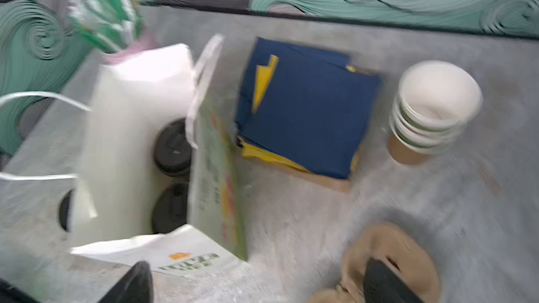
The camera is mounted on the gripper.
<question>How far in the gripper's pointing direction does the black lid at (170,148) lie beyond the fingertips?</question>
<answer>That'd be 29.3 centimetres.</answer>
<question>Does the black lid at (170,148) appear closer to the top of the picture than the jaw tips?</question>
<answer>Yes.</answer>
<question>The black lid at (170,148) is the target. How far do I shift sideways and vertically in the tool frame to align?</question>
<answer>You'd move 12.5 centimetres left and 13.5 centimetres down.</answer>
